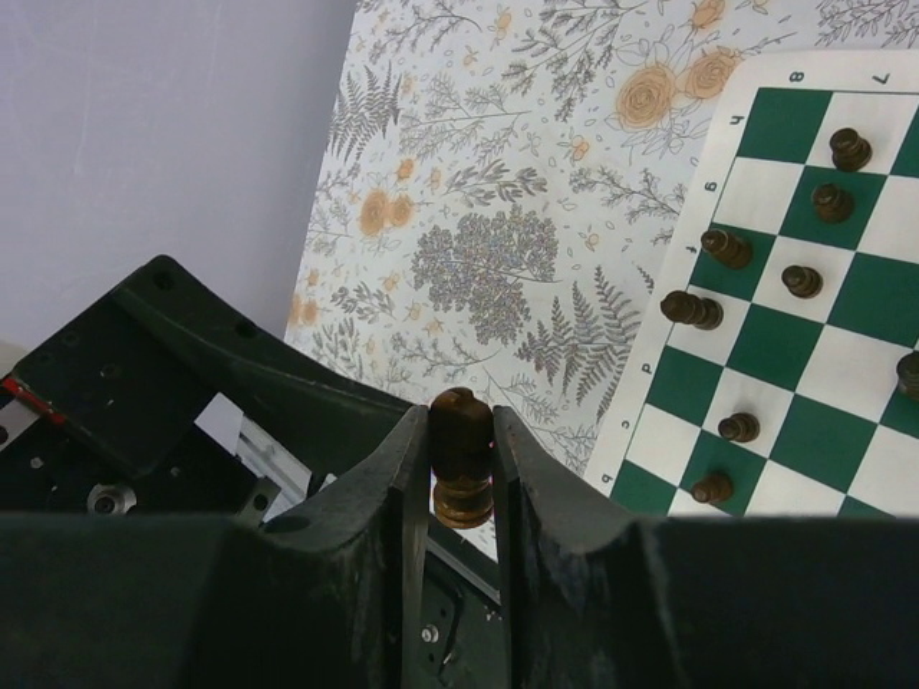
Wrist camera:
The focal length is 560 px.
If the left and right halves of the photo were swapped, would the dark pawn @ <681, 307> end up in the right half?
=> no
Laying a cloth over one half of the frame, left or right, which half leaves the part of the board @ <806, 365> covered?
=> right
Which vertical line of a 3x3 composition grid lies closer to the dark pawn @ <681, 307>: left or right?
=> right
